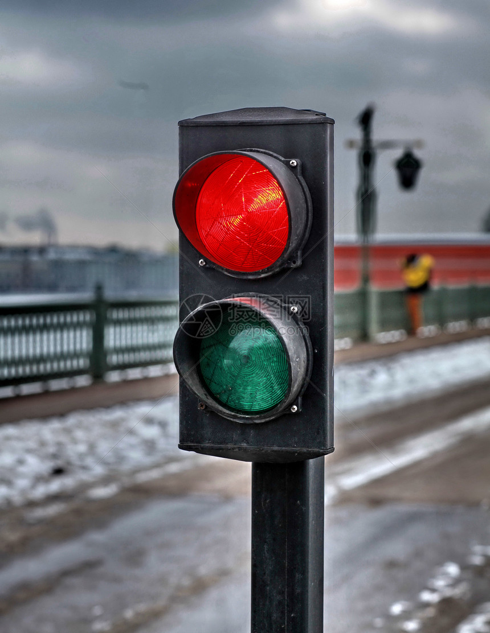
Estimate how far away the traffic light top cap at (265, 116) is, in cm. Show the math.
Edge pixels: (179, 121), (333, 119)
Physical span: about 29.8 cm
Span in the image = sqrt((333 - 179)^2 + (121 - 119)^2) = 154 px
Focal length: about 840 px
Distance from the camera = focal length * physical span / span in the image = 840 * 29.8 / 154 = 162.5 cm
